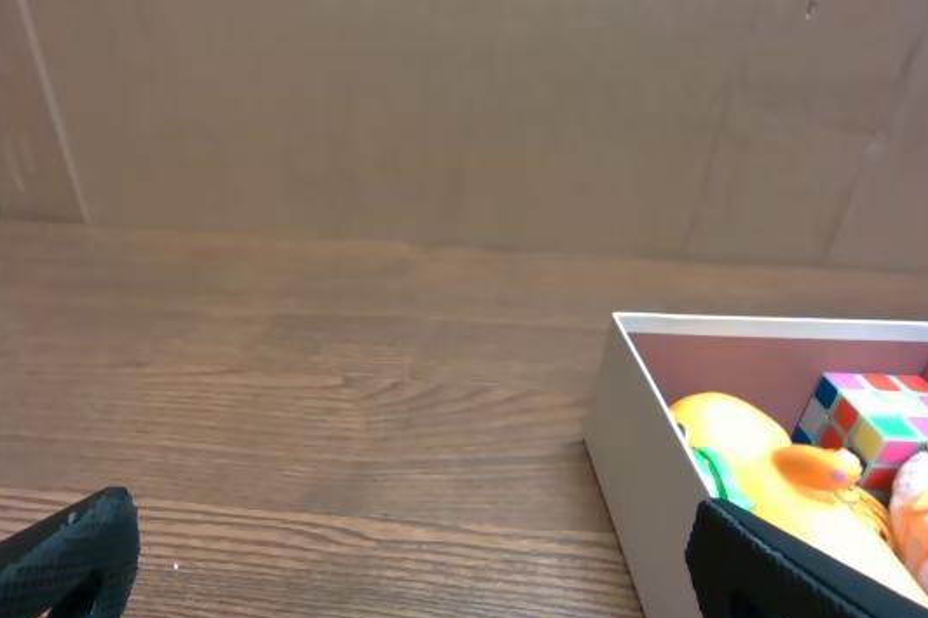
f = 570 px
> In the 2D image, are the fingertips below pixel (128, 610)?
No.
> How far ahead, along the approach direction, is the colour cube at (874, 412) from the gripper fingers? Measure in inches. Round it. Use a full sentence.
The axial distance from the jaws to the colour cube at (874, 412) is 7 inches.
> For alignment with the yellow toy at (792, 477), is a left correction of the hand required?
no
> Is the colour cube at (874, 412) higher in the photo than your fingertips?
Yes.
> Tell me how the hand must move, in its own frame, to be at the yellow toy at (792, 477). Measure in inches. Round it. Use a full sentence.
Move the gripper 6 inches right, 4 inches down and 5 inches forward.
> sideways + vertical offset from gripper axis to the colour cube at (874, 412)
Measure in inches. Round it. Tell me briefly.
You'd move 9 inches right and 4 inches down.
